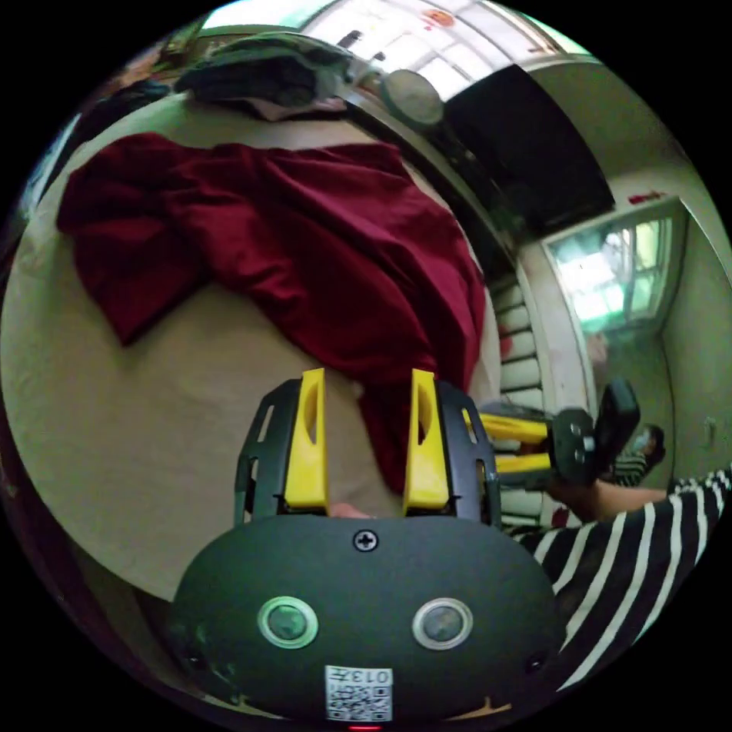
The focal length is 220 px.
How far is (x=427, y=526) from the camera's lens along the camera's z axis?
0.05 meters

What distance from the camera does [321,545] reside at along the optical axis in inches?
1.66

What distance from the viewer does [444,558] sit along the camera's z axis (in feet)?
0.13

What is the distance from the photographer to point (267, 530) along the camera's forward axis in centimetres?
4.4

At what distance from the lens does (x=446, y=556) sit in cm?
3.9

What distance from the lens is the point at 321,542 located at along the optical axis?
0.141 ft

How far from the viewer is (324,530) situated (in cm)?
4.6

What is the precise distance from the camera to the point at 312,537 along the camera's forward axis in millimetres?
44

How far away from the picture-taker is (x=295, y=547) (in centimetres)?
4.1
